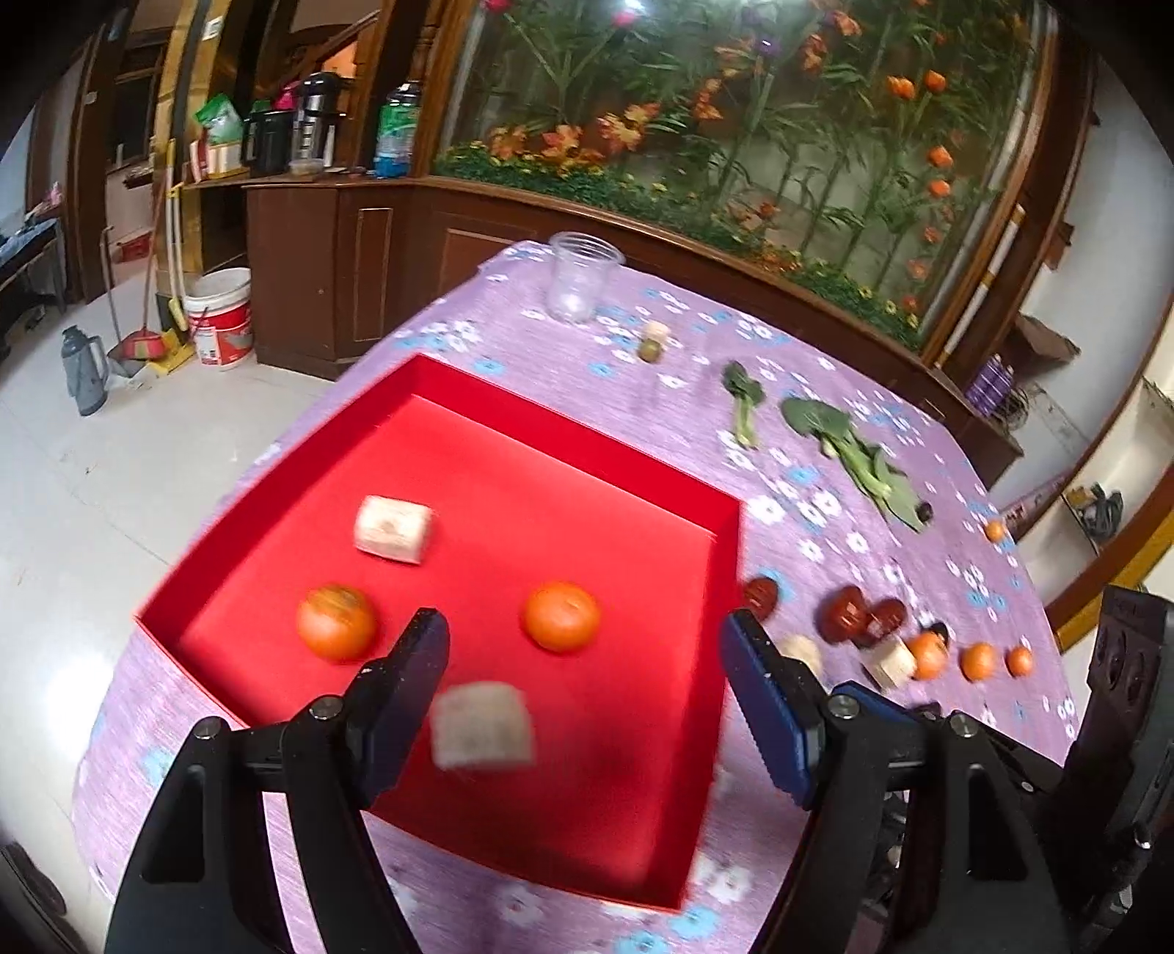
Q: Answer right or left: where is the red tray at (704, 505) relative to the pale cut chunks in the photo?
A: right
Q: Moving the red tray at (704, 505) so it sits at the oranges: farther from the camera, or closer to the camera?
A: closer
Q: On the screen, to get to the cup, which vertical direction does the pale cut chunks need to take?
A: up
